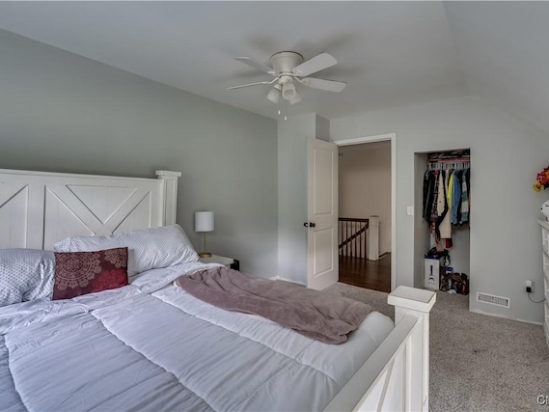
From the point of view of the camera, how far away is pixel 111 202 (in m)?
2.40

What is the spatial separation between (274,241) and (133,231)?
2.34m

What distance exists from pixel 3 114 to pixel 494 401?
12.3 ft

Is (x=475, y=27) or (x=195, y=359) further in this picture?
(x=475, y=27)

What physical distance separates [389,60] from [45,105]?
2785 millimetres

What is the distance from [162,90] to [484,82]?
302 cm

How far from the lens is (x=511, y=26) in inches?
57.5

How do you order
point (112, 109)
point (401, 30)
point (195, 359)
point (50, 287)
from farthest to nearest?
point (112, 109) > point (401, 30) > point (50, 287) > point (195, 359)

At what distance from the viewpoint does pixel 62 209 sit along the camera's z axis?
6.92 feet

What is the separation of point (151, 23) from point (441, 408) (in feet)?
10.1

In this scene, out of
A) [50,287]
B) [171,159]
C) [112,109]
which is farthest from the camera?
[171,159]

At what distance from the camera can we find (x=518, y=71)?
6.16ft

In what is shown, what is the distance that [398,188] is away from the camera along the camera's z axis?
3.70m

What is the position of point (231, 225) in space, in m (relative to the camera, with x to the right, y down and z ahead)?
(-0.56, 0.25, 3.63)

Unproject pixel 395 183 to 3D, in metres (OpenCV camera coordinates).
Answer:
(1.55, -0.29, 3.72)

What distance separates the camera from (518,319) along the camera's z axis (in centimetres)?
295

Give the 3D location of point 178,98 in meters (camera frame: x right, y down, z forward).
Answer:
(-1.05, -1.16, 3.05)

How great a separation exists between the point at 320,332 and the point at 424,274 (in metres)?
3.40

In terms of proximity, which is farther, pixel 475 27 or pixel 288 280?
pixel 288 280

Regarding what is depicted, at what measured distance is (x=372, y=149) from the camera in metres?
6.51

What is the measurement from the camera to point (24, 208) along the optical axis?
1.94m

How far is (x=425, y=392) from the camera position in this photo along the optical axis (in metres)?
1.53

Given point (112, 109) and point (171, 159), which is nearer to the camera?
point (112, 109)
